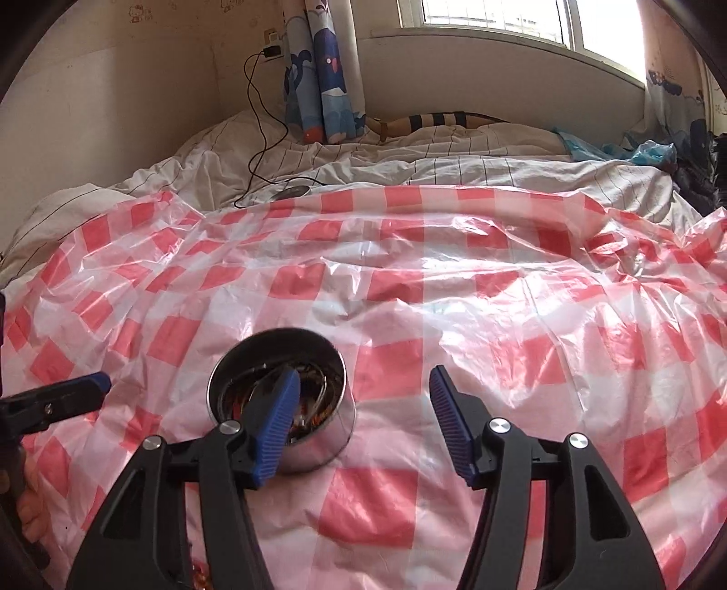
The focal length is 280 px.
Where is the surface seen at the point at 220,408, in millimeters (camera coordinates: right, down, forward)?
(-97, 70, 161)

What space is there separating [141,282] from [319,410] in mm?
381

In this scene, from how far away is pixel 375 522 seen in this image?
4.99 inches

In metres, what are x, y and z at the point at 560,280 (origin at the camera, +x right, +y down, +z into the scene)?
(0.231, -0.029, 0.272)

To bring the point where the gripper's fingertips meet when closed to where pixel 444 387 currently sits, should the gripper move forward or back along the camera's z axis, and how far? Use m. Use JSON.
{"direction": "back", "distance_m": 0.025}

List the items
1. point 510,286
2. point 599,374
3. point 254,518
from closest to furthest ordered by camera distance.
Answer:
point 254,518 < point 599,374 < point 510,286

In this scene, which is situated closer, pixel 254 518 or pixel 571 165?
pixel 254 518

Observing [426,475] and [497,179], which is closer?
[426,475]

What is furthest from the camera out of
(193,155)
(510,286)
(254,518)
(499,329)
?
(193,155)

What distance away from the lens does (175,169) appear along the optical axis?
0.498 meters

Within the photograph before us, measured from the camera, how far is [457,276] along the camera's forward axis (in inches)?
11.54

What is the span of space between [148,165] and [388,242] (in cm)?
84.0

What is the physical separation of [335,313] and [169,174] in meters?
0.576

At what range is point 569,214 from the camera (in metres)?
0.323

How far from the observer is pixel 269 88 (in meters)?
0.751

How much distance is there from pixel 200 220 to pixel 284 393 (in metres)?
0.565

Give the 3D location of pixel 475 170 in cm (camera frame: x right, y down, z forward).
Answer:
(22.9, -28.1, 50.4)

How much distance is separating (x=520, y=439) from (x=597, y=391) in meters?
0.143

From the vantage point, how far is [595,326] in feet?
0.623

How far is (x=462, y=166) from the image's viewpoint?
1.708ft

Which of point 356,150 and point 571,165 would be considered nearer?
point 571,165

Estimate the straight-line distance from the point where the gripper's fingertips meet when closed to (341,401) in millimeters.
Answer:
38

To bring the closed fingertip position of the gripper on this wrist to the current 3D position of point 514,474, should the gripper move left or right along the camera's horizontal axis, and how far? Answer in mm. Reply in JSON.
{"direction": "right", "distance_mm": 37}

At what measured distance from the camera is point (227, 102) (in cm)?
80.6

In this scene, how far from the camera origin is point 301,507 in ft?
0.447

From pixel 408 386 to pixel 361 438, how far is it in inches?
2.00

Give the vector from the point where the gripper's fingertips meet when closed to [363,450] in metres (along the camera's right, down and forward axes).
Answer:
(-0.002, 0.061, 0.039)
